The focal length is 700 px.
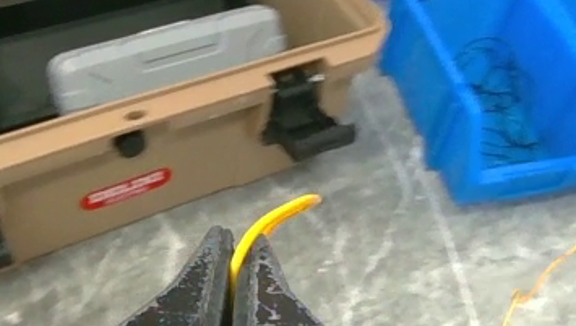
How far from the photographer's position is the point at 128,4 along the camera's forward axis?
2.181 feet

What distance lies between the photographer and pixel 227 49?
1.935ft

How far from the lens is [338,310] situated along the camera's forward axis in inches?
23.48

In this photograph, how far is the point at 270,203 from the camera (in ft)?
2.154

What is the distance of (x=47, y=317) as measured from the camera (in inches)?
22.03

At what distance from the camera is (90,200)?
21.67 inches

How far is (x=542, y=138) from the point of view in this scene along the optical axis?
743 millimetres

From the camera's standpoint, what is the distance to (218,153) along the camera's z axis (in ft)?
1.929

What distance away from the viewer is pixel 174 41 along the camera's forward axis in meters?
0.568

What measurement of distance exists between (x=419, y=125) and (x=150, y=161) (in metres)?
0.298

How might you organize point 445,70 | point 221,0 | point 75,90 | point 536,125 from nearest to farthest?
point 75,90
point 445,70
point 221,0
point 536,125

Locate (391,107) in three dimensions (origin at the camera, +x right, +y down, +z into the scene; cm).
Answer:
(11.1, -5.9, 75.7)

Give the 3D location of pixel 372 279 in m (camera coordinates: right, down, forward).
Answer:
(0.074, 0.103, 0.620)

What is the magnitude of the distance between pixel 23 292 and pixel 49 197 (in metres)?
0.102

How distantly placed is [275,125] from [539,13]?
1.131 ft

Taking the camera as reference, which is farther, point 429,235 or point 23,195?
point 429,235

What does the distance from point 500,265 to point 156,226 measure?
316mm

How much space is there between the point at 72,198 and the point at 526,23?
1.634 feet

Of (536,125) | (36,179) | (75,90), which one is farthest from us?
(536,125)

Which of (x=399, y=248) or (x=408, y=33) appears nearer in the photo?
(x=399, y=248)

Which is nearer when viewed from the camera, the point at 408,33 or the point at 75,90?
the point at 75,90

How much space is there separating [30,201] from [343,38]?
0.267 meters

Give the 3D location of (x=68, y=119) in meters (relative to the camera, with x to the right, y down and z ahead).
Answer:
(-0.146, -0.029, 0.461)
